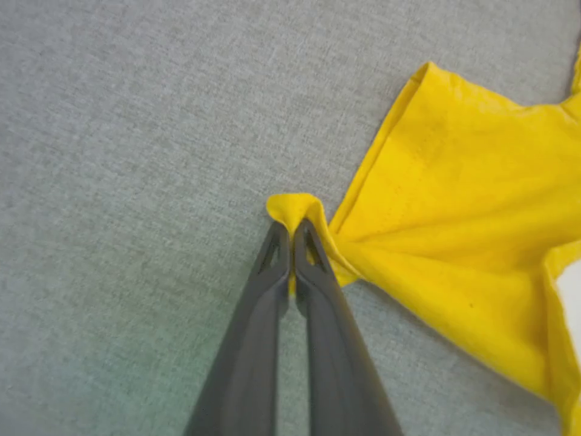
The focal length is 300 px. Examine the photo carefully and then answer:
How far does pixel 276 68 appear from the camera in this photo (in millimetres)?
115

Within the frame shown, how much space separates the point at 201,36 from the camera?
11.4cm

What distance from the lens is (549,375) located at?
10.9 centimetres

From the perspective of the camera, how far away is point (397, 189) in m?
0.115

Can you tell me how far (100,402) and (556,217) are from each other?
17.9 centimetres

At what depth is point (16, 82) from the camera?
0.334 feet

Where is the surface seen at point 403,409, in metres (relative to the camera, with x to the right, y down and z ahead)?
(0.040, 0.068, 0.107)

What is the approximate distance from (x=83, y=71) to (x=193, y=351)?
11.1 cm

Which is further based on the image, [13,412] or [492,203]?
[492,203]

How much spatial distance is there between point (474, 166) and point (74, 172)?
0.499ft

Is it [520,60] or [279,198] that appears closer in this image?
[279,198]

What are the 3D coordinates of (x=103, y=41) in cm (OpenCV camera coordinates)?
(-7.3, -7.0, 10.9)

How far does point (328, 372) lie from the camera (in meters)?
0.060

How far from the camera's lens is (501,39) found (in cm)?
13.3

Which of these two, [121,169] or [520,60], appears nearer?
[121,169]

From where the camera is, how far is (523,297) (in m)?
0.111

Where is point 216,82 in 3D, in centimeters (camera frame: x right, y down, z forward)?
(-2.8, -5.3, 11.1)

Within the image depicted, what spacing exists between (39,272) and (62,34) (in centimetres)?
9.2

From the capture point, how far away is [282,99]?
0.370 ft

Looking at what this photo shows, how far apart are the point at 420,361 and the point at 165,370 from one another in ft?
0.292

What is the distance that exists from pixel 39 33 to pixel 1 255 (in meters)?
0.087
